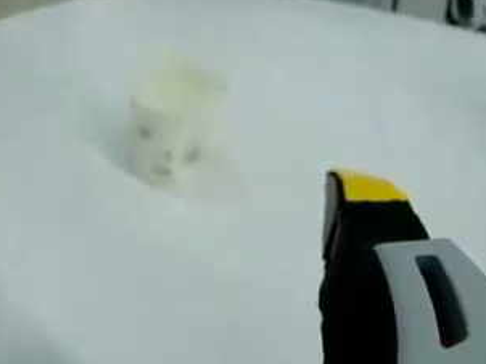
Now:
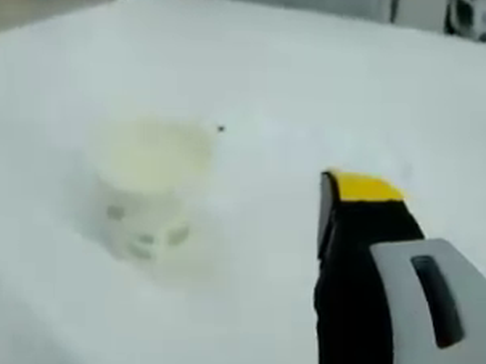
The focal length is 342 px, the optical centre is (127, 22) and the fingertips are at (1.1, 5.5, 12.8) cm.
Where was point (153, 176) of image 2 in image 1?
[174, 106]
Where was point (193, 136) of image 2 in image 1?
[203, 82]
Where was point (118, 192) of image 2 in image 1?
[144, 118]
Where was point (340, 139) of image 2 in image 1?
[332, 116]
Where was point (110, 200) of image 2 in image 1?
[140, 126]
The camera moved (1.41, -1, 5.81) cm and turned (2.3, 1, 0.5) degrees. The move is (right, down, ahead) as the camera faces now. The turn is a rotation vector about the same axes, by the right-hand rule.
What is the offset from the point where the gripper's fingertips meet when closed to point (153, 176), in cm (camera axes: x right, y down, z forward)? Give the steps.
In image 1: (174, 106)
Lens distortion: too large to triangulate
Depth ≈ 15.6 cm
Right of the camera ≈ 1.3 cm
Down from the camera ≈ 7.6 cm
Offset = (right, down, depth) - fingertips = (1.3, 7.6, 15.6) - (1.1, 5.5, 12.8) = (0.2, 2.1, 2.8) cm
Between the fingers? no
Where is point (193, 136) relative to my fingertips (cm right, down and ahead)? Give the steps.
In image 1: (203, 82)
Lens distortion: too large to triangulate
Depth ≈ 19.0 cm
Right of the camera ≈ 3.9 cm
Down from the camera ≈ 6.7 cm
Offset = (right, down, depth) - fingertips = (3.9, 6.7, 19.0) - (1.1, 5.5, 12.8) = (2.8, 1.2, 6.2) cm
Between the fingers? no
